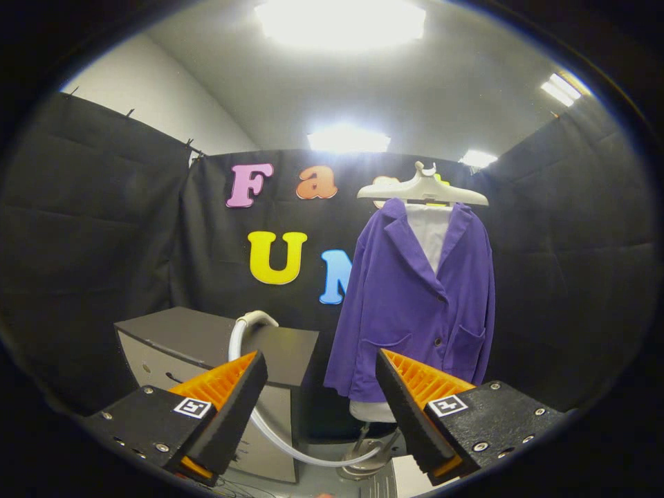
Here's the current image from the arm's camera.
The white hose at [235, 343] nearer to the lens than point [278, 90]? Answer yes or no.
=> yes
please estimate depth for the dark-topped cabinet at [203, 345]
Round it.
=> approx. 0.4 meters
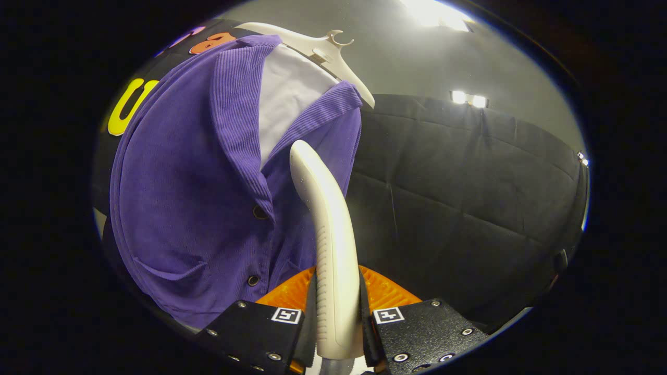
Point [232, 288] nearer to the lens than point [409, 219]? Answer yes or no.
=> yes
please estimate depth for point [343, 282]
Round it.
=> approx. 0.1 meters
